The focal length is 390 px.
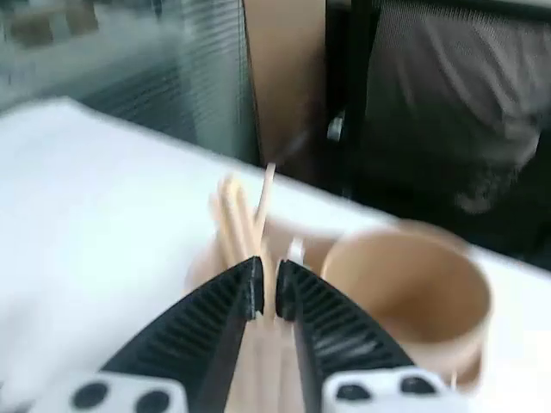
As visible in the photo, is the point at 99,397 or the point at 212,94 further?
the point at 212,94

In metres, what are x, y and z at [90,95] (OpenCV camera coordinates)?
(-0.391, -0.224, 0.788)

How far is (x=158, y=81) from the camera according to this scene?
0.93 metres

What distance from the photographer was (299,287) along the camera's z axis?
4.64 inches

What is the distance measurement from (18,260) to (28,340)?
0.10 m

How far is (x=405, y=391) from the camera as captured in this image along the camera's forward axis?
76mm

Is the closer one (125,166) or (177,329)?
(177,329)

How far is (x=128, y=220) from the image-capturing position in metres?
0.46

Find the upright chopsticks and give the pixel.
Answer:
[231,223]

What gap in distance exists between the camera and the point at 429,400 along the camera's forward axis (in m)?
0.07

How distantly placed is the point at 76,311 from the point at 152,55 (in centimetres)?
69.7

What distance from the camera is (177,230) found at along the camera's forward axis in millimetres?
445

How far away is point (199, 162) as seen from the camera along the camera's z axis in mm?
545

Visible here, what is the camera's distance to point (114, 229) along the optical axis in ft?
1.45

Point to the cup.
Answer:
[405,275]

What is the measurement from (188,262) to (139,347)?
12.88 inches

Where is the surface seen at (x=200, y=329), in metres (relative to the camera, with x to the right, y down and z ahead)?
(-0.021, 0.031, 0.098)

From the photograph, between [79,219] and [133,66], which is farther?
[133,66]

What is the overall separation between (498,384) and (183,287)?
0.29 metres
